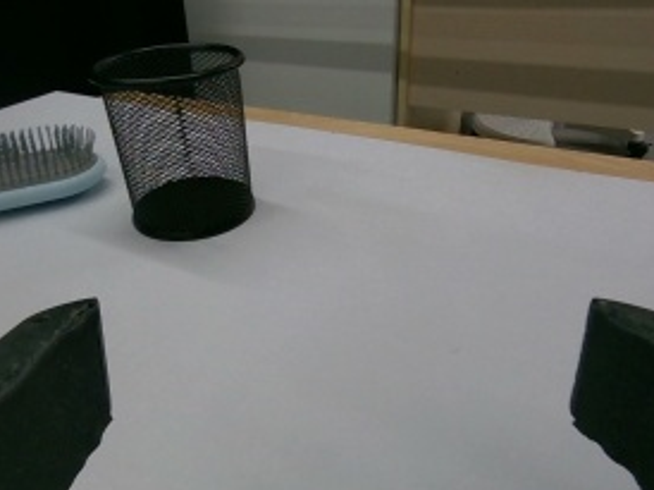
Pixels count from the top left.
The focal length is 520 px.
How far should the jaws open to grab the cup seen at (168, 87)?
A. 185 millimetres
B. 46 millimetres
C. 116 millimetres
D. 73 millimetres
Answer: D
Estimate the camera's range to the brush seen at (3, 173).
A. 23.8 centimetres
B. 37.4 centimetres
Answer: B
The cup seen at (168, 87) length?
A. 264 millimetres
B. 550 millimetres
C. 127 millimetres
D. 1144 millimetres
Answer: C
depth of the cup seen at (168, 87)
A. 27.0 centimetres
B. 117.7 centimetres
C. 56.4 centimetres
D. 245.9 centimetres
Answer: A
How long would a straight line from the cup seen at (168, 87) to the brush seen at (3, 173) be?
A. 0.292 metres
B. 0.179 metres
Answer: B
